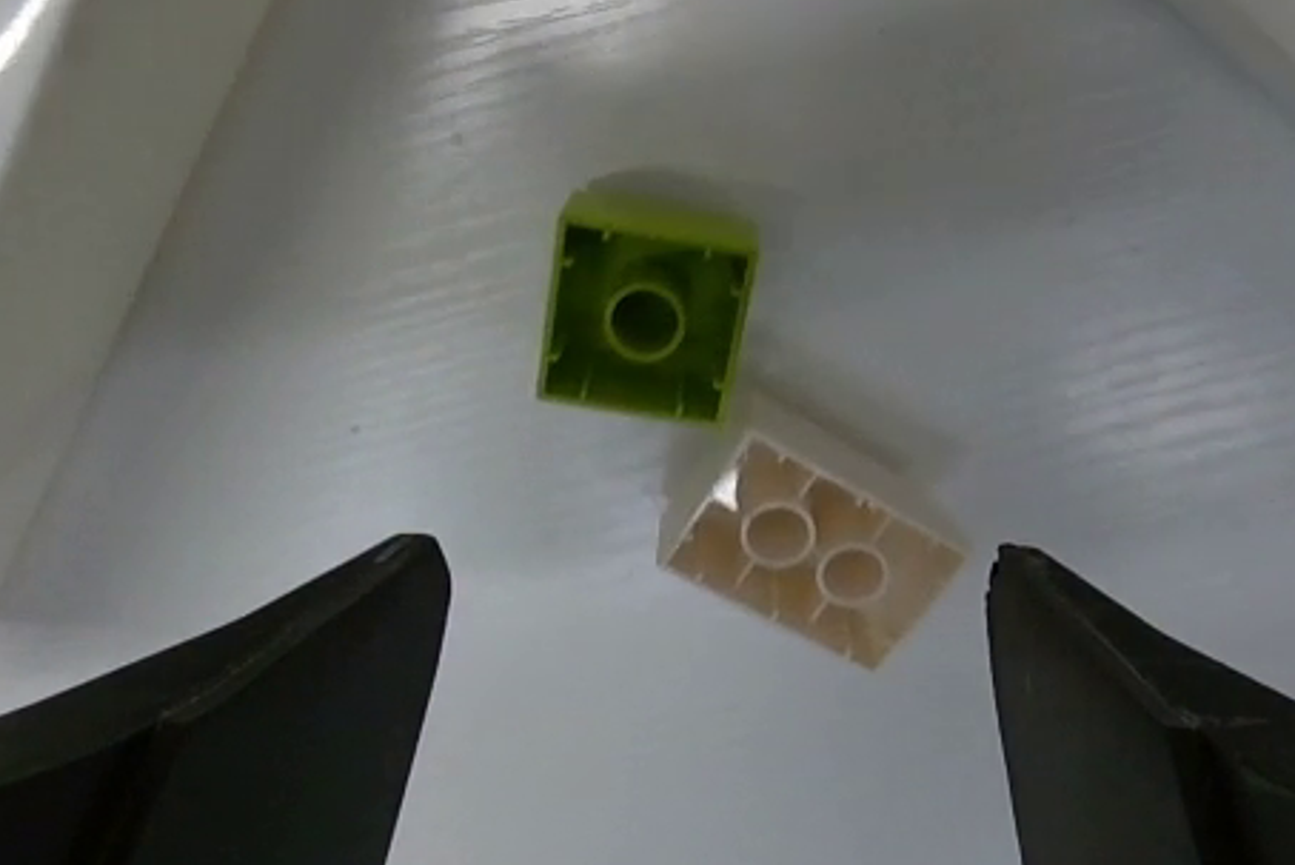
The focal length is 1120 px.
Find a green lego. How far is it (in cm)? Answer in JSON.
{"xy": [654, 278], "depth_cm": 17.8}
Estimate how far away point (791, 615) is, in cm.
20.3
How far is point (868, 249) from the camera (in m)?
0.196
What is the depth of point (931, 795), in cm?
24.8
